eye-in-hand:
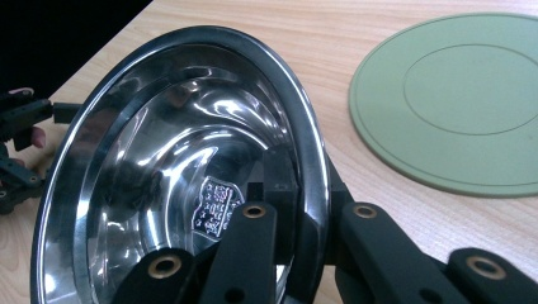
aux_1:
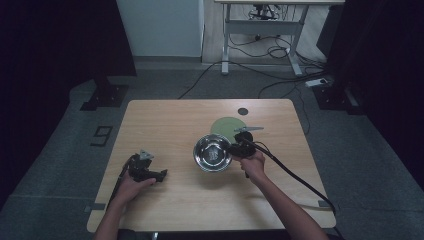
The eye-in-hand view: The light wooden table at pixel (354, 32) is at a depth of 0.263 m.
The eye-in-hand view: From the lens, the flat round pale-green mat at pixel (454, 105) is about 0.186 m away.
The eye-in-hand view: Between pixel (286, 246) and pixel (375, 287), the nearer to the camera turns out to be pixel (375, 287).
